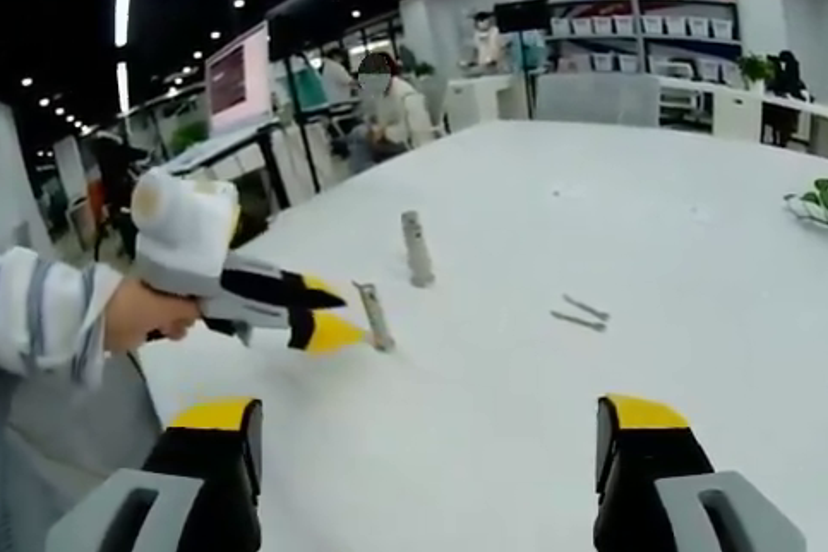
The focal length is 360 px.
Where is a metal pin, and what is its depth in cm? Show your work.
Location: (420, 264)
Edge pixels: (411, 211), (423, 287)
Size in the image = sqrt((423 - 411)^2 + (287 - 211)^2) = 77 px
Actual size: about 8.3 cm
Distance = focal length * actual size / size in the image = 360 * 8.3 / 77 = 38.8 cm
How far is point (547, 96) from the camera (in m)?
1.109
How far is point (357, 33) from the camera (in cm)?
551.4
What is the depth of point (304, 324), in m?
0.261
